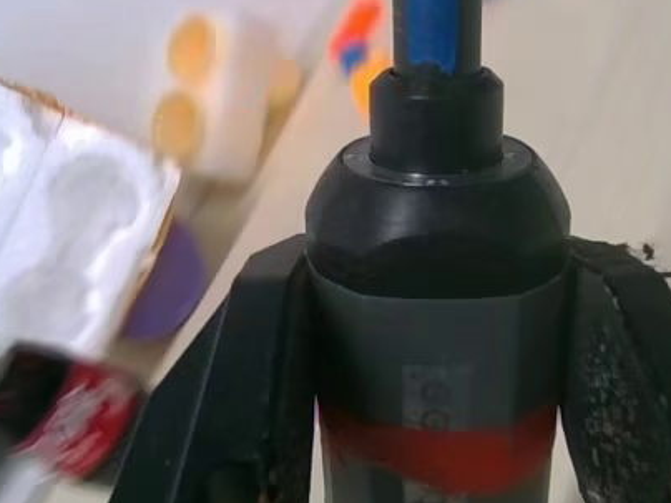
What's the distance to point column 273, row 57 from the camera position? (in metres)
0.575 metres
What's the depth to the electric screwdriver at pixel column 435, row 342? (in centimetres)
7.5 centimetres
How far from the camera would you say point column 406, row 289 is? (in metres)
0.073 metres
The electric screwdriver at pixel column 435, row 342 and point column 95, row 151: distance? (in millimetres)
422 millimetres
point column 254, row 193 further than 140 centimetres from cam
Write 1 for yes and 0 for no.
0
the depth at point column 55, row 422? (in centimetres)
29.8 centimetres
